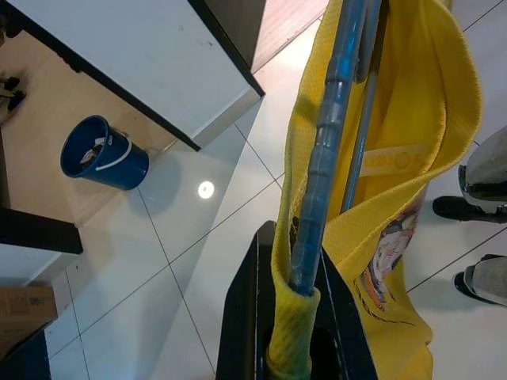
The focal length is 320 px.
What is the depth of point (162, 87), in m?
1.107
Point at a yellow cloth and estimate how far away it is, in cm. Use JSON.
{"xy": [428, 91], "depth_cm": 12.6}
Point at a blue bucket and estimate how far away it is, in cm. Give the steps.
Position in the image: (112, 166)
Endpoints: (99, 181), (112, 128)
Apparent size = sqrt((112 - 99)^2 + (181 - 128)^2) = 55 px
True size ≈ 22.3 cm
Distance = focal length * true size / apparent size = 320 * 22.3 / 55 = 129.7 cm
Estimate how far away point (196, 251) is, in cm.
123.6
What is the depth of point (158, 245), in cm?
131.6
